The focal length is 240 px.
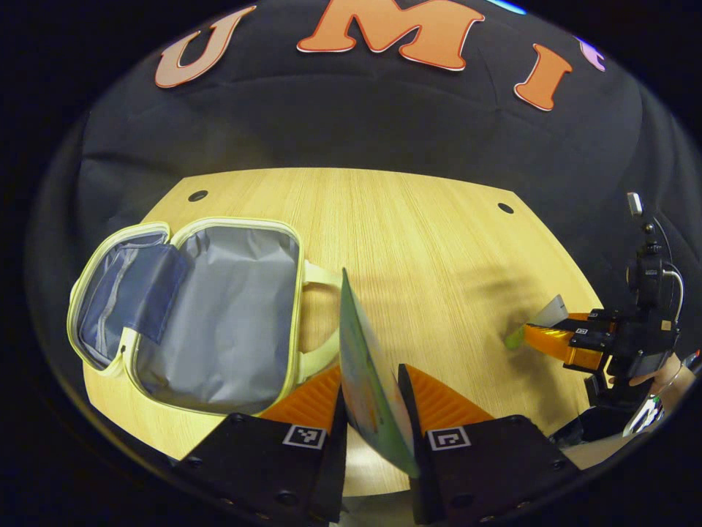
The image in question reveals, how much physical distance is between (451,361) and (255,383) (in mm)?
254

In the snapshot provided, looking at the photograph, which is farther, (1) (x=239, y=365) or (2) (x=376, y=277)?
(2) (x=376, y=277)

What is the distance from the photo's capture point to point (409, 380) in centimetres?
11.1

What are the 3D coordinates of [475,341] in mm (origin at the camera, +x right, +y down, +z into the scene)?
(181, 132, 292)

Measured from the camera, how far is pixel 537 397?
21.7 centimetres

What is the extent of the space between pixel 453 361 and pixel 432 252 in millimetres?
226

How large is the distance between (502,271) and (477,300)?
11.5cm

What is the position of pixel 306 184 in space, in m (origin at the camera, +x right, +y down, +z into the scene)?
(-0.113, -0.218, 0.533)

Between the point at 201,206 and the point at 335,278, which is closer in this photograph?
the point at 335,278

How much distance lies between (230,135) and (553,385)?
94.2 cm

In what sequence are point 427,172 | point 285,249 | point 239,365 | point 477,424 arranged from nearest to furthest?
point 477,424
point 239,365
point 285,249
point 427,172

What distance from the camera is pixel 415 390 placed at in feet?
0.33

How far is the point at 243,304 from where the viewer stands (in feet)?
1.00

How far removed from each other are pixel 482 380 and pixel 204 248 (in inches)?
19.32

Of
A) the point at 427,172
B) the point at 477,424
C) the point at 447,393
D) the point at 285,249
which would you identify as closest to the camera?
the point at 477,424

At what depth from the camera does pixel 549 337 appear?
0.608 feet

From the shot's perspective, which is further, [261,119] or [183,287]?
[261,119]

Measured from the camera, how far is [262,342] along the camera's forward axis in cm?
26.8

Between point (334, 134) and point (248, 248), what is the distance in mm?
375

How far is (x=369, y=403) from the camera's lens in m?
0.08

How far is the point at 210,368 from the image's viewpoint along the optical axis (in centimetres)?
23.3

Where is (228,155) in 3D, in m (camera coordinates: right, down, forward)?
(-0.356, -0.343, 0.532)

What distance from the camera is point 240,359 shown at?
0.25 metres
